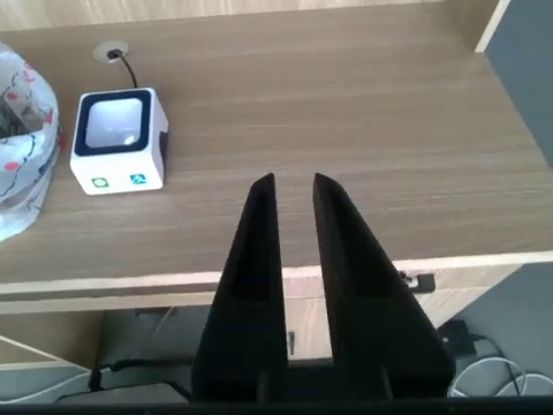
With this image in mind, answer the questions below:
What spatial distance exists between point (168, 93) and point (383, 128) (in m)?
0.309

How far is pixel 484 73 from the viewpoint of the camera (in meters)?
0.571

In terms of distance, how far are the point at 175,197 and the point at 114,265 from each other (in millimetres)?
104

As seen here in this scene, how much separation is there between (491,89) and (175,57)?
476 mm

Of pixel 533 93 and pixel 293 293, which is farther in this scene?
pixel 533 93

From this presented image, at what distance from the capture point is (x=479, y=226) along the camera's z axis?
0.434 m

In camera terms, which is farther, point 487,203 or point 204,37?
point 204,37

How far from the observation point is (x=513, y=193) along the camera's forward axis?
45.9 cm

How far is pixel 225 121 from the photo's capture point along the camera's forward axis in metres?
0.517

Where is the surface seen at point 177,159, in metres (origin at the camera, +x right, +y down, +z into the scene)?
(-0.126, -0.061, 0.480)

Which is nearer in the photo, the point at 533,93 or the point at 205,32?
the point at 205,32

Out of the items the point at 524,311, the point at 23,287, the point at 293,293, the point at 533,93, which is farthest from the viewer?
the point at 533,93

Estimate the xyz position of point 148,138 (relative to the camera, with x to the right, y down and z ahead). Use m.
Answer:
(-0.144, -0.077, 0.420)

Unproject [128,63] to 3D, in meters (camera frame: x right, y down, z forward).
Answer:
(-0.233, -0.227, 0.586)

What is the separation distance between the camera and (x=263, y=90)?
21.64 inches

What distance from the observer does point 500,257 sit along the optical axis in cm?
41.9

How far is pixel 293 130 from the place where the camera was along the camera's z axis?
1.663 ft

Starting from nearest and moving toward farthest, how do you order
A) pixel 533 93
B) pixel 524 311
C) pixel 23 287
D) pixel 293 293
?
pixel 23 287 < pixel 293 293 < pixel 524 311 < pixel 533 93

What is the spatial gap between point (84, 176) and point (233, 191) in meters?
0.171

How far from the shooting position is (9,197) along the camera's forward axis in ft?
1.357

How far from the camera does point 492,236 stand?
427 millimetres

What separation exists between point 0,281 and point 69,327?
589mm

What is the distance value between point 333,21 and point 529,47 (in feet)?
5.361
